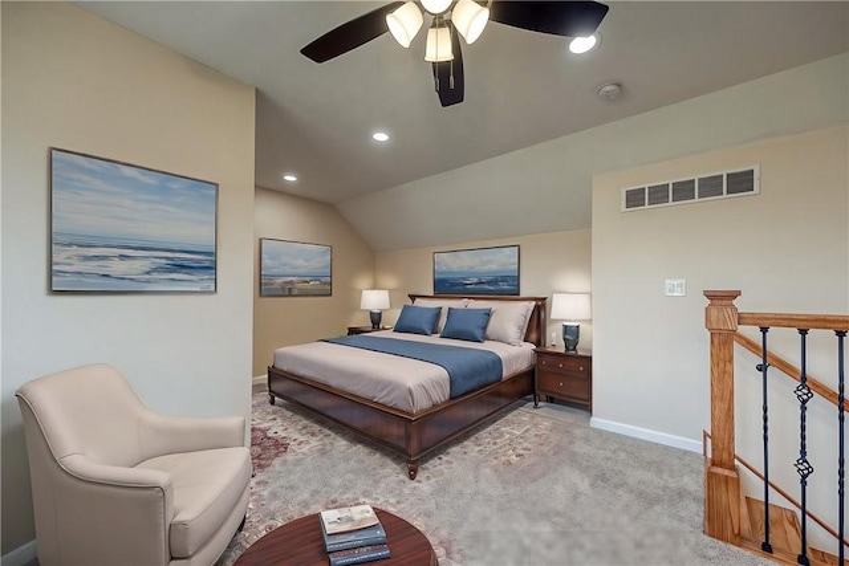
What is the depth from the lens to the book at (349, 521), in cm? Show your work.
Edge pixels: (322, 523), (376, 514)
Physical size across the view: about 20.3 cm
Size in pixels = sqrt((376 - 322)^2 + (523 - 514)^2) = 55 px
Focal length: about 350 px
Distance = focal length * physical size / size in pixels = 350 * 20.3 / 55 = 129.2 cm
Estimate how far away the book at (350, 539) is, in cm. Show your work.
Edge pixels: (323, 541), (385, 534)
Physical size across the view: about 21.7 cm
Size in pixels = sqrt((385 - 323)^2 + (541 - 534)^2) = 62 px
Distance = focal length * physical size / size in pixels = 350 * 21.7 / 62 = 122.5 cm
